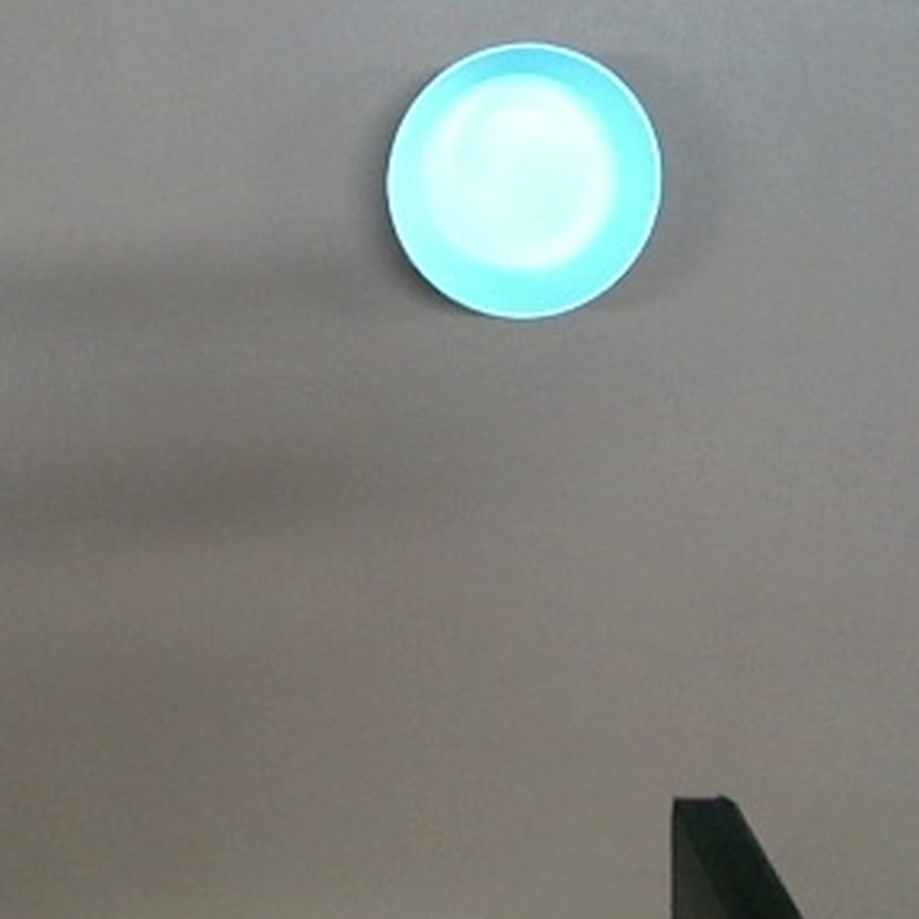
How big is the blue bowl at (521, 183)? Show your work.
True span ≈ 12.5 cm
Opposite edges: (523, 46), (523, 317)
Span in pixels = 317 - 46 = 271 px
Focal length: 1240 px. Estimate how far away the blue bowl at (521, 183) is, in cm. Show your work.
Depth = focal length · true span / span in pixels = 1240 · 12.5 / 271 = 57.2 cm
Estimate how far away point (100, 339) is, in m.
0.617
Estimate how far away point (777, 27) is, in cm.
56.6
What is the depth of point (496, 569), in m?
0.636
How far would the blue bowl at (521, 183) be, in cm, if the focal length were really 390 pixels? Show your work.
Depth = focal length · true span / span in pixels = 390 · 12.5 / 271 = 18.0 cm
